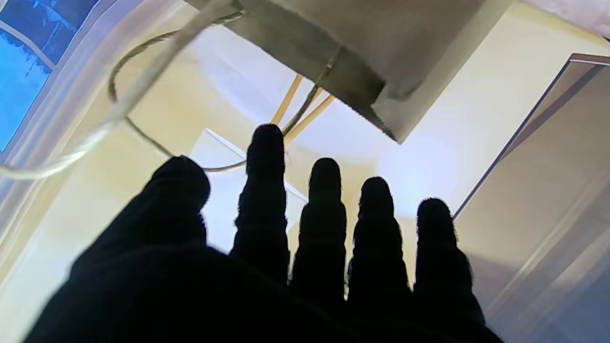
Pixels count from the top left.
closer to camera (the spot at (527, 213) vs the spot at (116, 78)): the spot at (527, 213)
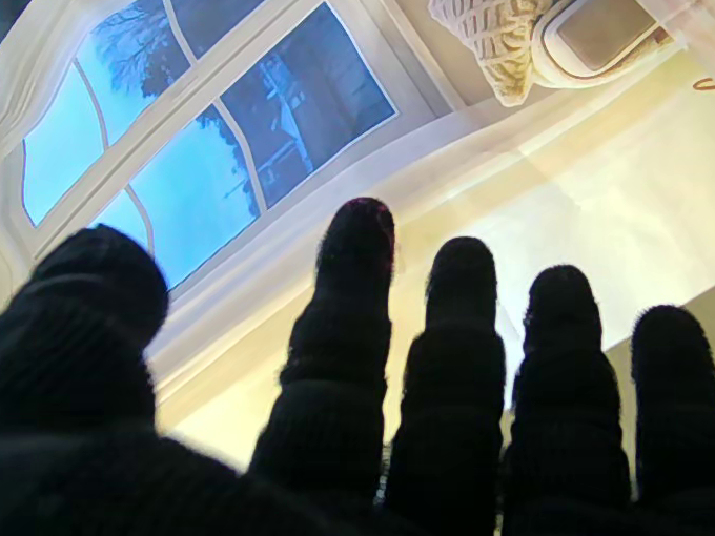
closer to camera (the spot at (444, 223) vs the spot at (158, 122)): the spot at (444, 223)
